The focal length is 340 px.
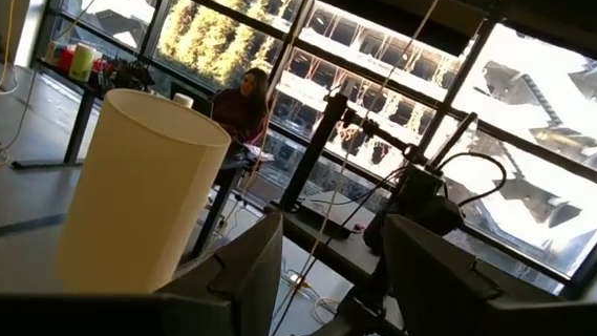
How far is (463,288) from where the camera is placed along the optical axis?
62 millimetres

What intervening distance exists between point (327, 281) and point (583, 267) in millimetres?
2156

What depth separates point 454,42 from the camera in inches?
107.08

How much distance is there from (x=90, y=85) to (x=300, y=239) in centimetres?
187.6

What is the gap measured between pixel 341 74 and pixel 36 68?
3.812 m

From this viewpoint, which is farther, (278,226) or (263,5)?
(263,5)

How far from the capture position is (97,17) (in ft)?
13.203

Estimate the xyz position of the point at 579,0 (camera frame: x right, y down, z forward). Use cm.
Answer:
(205.1, -122.0, 244.0)

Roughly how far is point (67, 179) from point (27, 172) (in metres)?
0.240

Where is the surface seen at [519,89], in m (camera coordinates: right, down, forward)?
(1.886, -0.666, 2.854)

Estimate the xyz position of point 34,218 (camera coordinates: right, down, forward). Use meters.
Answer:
(-1.551, 0.299, 1.982)

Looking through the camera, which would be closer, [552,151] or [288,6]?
[552,151]

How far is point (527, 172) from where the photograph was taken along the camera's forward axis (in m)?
2.926

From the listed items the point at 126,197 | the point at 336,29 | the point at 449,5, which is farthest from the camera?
the point at 336,29

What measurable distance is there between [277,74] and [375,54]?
0.974m

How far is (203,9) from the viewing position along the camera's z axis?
359.9 centimetres

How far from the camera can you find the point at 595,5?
7.918ft

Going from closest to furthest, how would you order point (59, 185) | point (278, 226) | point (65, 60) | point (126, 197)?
point (278, 226), point (126, 197), point (65, 60), point (59, 185)

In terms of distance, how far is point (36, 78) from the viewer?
3999 mm

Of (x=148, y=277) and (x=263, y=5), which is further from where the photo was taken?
(x=263, y=5)

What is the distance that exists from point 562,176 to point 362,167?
1.689m

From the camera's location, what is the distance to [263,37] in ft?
11.196

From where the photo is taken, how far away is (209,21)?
3.591 meters
